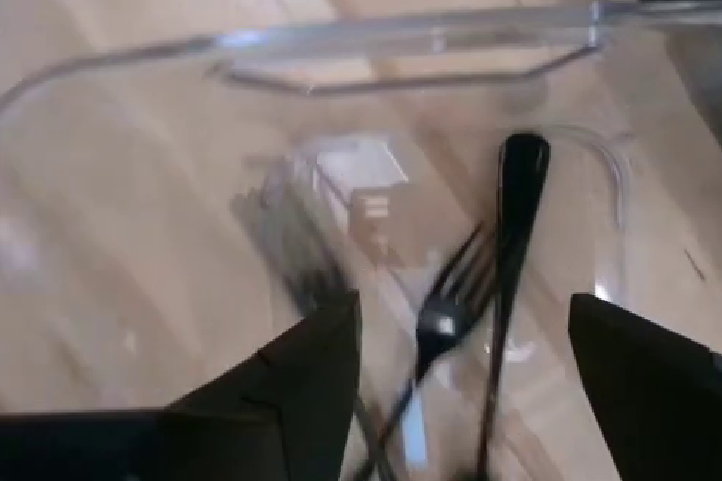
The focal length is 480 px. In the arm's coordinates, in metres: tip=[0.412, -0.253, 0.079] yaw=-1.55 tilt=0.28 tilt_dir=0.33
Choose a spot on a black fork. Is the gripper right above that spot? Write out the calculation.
Black fork: at (446, 310)
Where the gripper would land: (477, 255)
Gap right in the image ~ -0.011 m
Gap up in the image ~ -0.023 m
Image right, in the arm's axes = (cos(yaw), sin(yaw)) = (cos(-1.55), sin(-1.55)) = (0.021, -1.000)
Image up, in the arm's axes = (-sin(yaw), cos(yaw)) = (1.000, 0.021)
Move = gap right * image right + gap up * image up = -0.011 * (0.021, -1.000) + (-0.023) * (1.000, 0.021) = (-0.023, 0.011) m
Goal = tip + move = (0.412, -0.253) + (-0.023, 0.011) = (0.389, -0.242) m
Distance to move = sqrt((-0.023)**2 + 0.011**2) = 0.025 m
Lined up (within 0.02 m)? 0.025 >= 0.02, so no
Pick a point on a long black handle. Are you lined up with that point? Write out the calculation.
Long black handle: at (513, 244)
Where the gripper would land: (477, 255)
Gap right in the image ~ 0.014 m
Gap up in the image ~ 0.005 m
Image right, in the arm's axes = (cos(yaw), sin(yaw)) = (cos(-1.55), sin(-1.55)) = (0.021, -1.000)
Image up, in the arm's axes = (-sin(yaw), cos(yaw)) = (1.000, 0.021)
Move = gap right * image right + gap up * image up = 0.014 * (0.021, -1.000) + 0.005 * (1.000, 0.021) = (0.005, -0.014) m
Goal = tip + move = (0.412, -0.253) + (0.005, -0.014) = (0.417, -0.267) m
Distance to move = sqrt(0.005**2 + (-0.014)**2) = 0.015 m
Lined up (within 0.02 m)? 0.015 < 0.02, so yes
